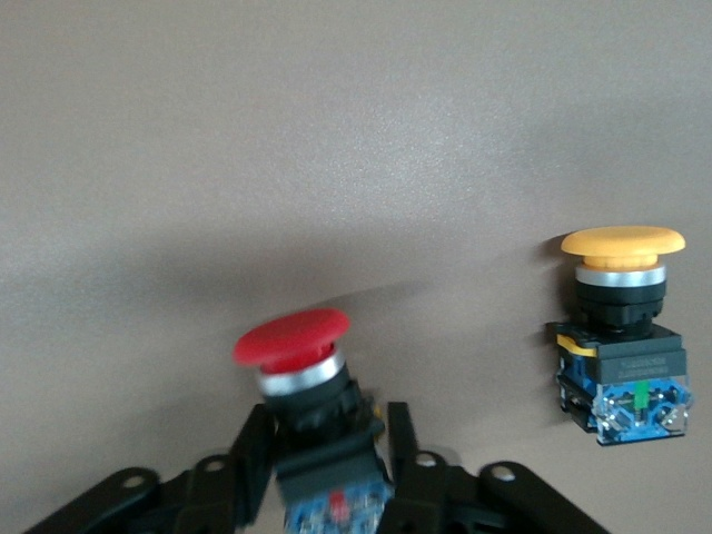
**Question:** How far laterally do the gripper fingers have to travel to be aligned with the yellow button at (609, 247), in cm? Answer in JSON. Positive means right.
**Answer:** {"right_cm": 9.7}

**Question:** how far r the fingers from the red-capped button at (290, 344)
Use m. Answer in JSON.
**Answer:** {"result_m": 0.045}

